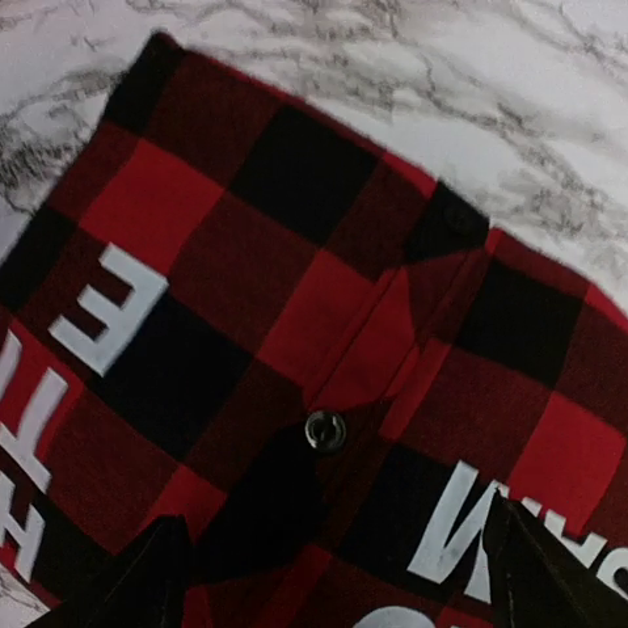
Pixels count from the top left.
Input: Hey, is the button @ (x=325, y=429) within 7.5 cm of your fingertips right now? Reply YES or NO.
Output: YES
Input: How far forward must the end effector still travel before its fingertips draw even with the plaid @ (x=325, y=278) (centimeters)?
Output: ~6.8 cm
Input: Which vertical way does the arm shift, in its camera's picture, to aim straight at the plaid @ (x=325, y=278)?
Output: Up
